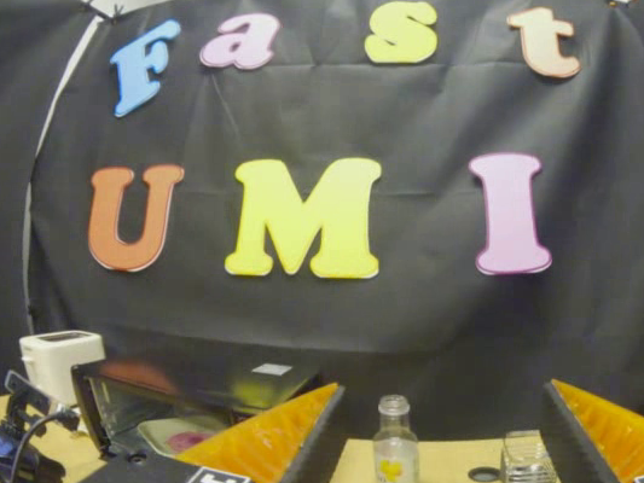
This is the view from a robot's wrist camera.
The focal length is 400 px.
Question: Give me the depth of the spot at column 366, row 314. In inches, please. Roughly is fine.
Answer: Looks like 32 inches.

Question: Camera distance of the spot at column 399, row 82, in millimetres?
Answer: Depth: 879 millimetres.

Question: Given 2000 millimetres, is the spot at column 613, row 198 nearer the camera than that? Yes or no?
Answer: Yes.

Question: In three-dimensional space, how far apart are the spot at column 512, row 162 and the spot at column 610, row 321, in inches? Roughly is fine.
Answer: roughly 19 inches

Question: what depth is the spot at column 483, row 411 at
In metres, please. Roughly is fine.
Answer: The spot at column 483, row 411 sits about 0.72 metres away.

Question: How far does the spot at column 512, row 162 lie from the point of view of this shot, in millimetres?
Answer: 785 millimetres from the camera.

